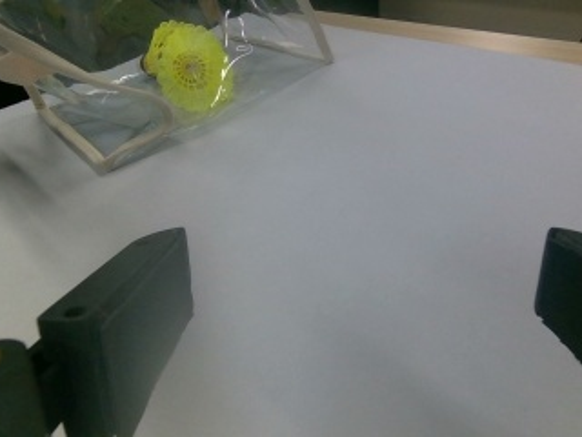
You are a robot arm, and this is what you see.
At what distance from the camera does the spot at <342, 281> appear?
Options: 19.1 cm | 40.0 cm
19.1 cm
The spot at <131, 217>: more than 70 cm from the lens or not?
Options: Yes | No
No
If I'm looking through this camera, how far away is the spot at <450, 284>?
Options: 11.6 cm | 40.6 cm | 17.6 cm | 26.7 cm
17.6 cm
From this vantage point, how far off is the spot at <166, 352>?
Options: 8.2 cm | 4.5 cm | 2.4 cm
8.2 cm
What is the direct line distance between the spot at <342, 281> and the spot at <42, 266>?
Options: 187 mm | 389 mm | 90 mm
187 mm
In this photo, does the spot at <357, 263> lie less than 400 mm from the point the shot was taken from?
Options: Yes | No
Yes
